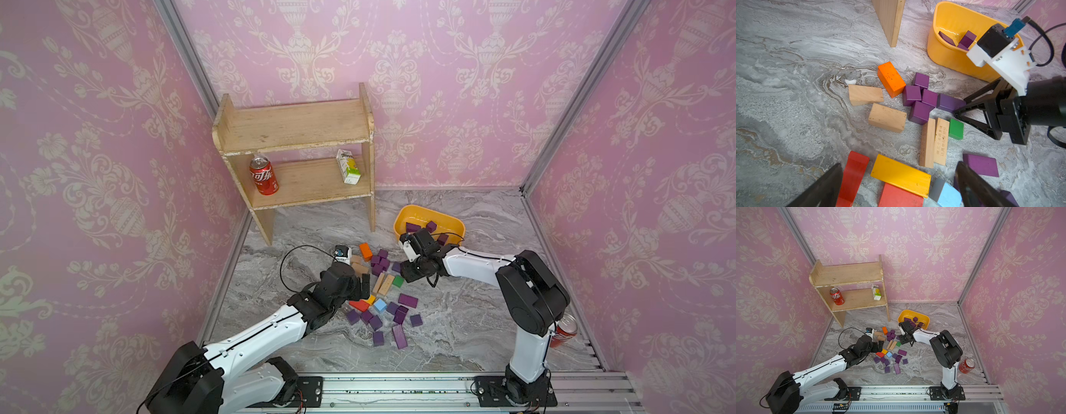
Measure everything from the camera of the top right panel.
**Which one's nearer, pixel [932, 174] or the yellow-orange storage bin at [946, 54]? Tell me briefly.**
Looks like pixel [932, 174].

**Give the depth of pixel [871, 74] relative to the camera. (Unit: centimeters) Tell me briefly.**
25.0cm, roughly.

**Is pixel [881, 120] set back farther from the camera than pixel [831, 184]? Return a boolean.**
true

**How far apart, point to point, are the yellow-orange storage bin at [946, 54] and pixel [831, 184]? (Unit: centimeters) Tell me briefly.**
Approximately 27.6cm.

**Camera distance of pixel [888, 160]? (Unit: centimeters) Tell me briefly.**
Somewhere near 17.8cm.

**how far away is pixel [882, 149] from the camera in this shot
(Unit: centimeters) Tell me briefly.**
Maybe 19.7cm.

